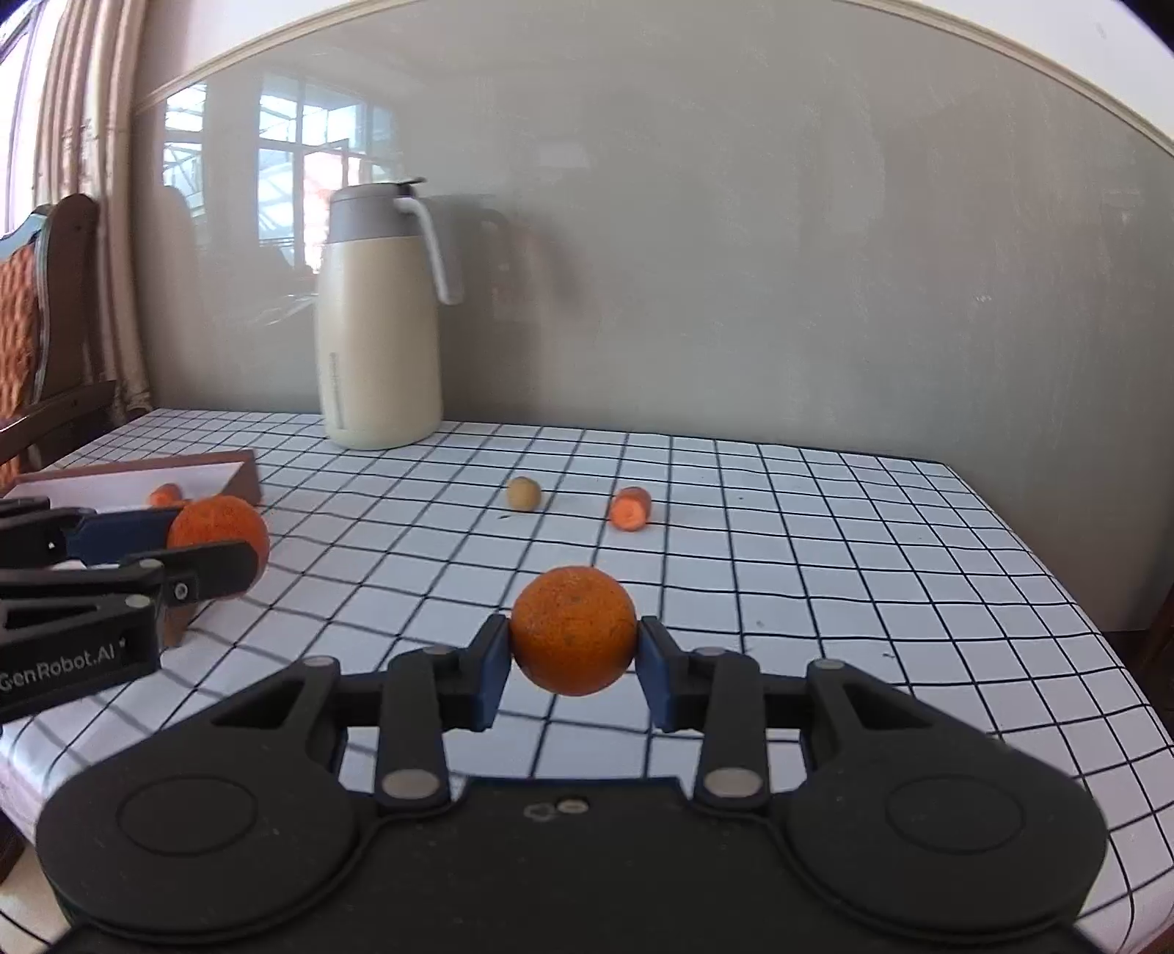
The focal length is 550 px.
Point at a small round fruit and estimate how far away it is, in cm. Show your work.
Pixel: (572, 624)
Endpoints: (573, 566), (573, 695)
Span in the image = 695 − 566 = 129 px
Real span ≈ 3.3 cm
Distance = focal length × real span ÷ span in the image = 550 × 3.3 ÷ 129 = 14.1 cm
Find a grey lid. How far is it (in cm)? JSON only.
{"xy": [360, 210], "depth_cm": 44.0}
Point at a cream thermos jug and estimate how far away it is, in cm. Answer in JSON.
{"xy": [385, 256], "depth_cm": 46.3}
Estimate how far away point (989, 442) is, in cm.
53.2
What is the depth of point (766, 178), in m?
0.48
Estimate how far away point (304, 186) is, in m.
0.56
